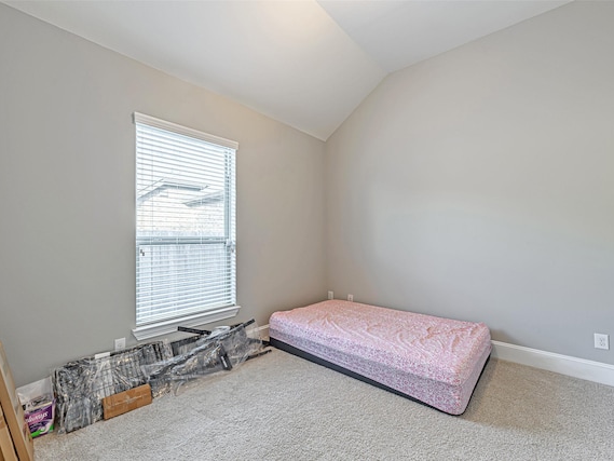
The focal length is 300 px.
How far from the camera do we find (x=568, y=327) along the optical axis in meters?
2.72

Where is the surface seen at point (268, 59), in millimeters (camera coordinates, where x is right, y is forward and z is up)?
(-372, 2824, 1597)

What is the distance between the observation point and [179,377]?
7.69 feet

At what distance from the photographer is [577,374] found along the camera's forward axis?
2646 millimetres

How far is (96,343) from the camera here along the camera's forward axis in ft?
7.04

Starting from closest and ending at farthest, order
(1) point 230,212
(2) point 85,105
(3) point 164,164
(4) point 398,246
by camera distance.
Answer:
(2) point 85,105, (3) point 164,164, (1) point 230,212, (4) point 398,246

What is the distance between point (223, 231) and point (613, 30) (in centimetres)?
369

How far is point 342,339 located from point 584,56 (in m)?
3.12

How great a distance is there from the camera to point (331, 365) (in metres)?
2.72

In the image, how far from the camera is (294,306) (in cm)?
379

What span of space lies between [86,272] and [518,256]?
3.65 m

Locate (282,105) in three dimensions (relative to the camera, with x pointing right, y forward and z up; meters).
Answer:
(-0.29, 3.40, 1.41)

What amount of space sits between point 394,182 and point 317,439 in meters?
2.80

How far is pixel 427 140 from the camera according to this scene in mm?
3465

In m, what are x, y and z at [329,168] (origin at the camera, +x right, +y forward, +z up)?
(0.30, 4.27, 0.86)

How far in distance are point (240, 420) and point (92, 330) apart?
1246mm

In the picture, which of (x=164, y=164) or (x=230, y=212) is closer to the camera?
(x=164, y=164)

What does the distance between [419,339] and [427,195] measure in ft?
5.28

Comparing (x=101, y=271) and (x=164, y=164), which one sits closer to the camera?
(x=101, y=271)

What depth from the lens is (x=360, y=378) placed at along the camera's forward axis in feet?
8.25

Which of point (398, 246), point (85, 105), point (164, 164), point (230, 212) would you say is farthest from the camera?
point (398, 246)

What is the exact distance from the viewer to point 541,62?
9.31 ft

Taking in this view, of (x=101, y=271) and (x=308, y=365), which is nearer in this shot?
(x=101, y=271)
